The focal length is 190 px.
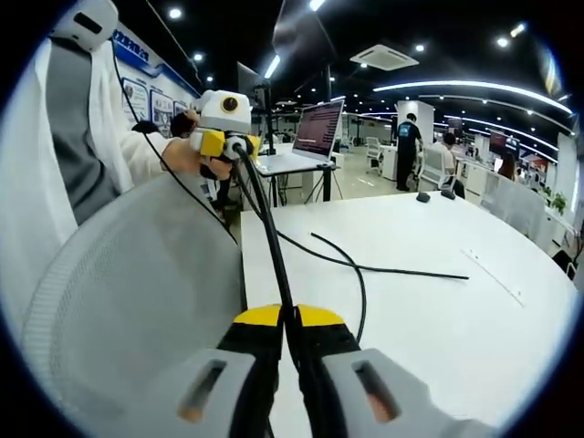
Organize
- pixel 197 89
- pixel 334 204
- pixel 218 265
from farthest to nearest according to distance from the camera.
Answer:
pixel 197 89 → pixel 334 204 → pixel 218 265

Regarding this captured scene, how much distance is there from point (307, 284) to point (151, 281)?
26.9 centimetres

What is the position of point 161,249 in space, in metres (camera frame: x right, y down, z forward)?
(-0.180, 0.040, 0.221)

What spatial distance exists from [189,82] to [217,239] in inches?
164.06

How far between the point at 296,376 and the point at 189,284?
0.197m

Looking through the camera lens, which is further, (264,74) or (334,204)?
(264,74)

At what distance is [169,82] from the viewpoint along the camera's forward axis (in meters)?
1.964

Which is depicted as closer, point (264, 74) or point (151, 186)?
point (151, 186)

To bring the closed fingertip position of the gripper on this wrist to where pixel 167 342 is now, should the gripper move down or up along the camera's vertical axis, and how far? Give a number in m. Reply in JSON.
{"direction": "down", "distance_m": 0.077}

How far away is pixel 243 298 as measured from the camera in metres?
0.350

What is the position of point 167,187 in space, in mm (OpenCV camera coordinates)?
(-215, -57, 279)

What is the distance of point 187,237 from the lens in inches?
11.25

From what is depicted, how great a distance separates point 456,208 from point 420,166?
9.820 ft

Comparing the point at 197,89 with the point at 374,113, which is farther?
the point at 374,113

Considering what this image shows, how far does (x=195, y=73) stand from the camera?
102.47 inches

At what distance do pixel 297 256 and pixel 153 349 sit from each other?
13.71 inches

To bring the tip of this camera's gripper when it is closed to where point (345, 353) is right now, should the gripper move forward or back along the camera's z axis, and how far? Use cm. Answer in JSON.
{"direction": "back", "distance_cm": 6.7}

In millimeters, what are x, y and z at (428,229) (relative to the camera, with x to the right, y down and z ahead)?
(444, 28, 514)

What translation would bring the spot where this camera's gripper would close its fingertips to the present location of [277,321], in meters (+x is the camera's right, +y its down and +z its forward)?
(-0.011, -0.010, -0.036)

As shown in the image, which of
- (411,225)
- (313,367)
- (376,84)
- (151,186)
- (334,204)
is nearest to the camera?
(313,367)

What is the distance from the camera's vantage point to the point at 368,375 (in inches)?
1.78

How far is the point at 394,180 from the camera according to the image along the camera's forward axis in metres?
3.801

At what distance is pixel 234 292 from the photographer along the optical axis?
33.5 cm

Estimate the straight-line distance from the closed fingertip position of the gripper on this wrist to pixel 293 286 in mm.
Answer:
234

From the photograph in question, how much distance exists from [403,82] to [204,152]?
5467 mm

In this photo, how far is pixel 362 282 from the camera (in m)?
0.345

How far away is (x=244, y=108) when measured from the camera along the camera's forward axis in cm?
25.0
